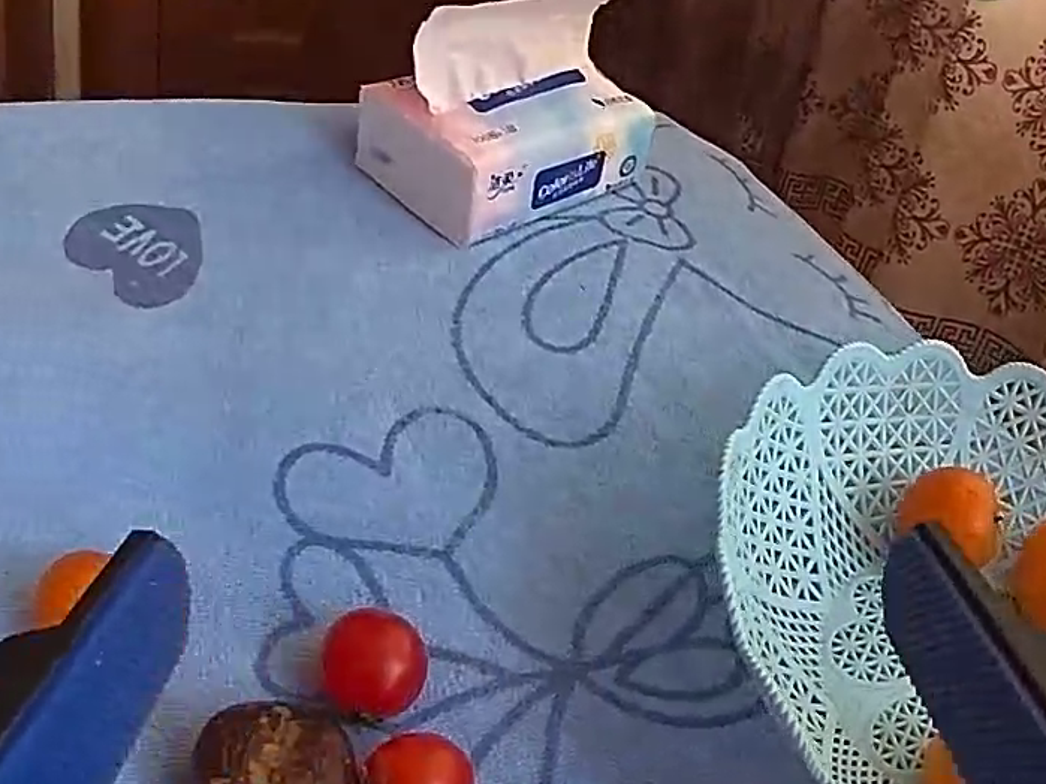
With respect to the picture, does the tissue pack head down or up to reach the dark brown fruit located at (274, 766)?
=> down
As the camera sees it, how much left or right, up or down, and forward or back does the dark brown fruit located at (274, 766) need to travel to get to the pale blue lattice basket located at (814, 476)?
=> right 15.6 cm, up 4.6 cm and forward 11.3 cm
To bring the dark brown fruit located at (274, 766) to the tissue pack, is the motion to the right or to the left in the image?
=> right
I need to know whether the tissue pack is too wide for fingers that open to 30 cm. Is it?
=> no
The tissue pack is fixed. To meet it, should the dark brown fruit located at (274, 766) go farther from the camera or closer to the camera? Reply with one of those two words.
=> farther
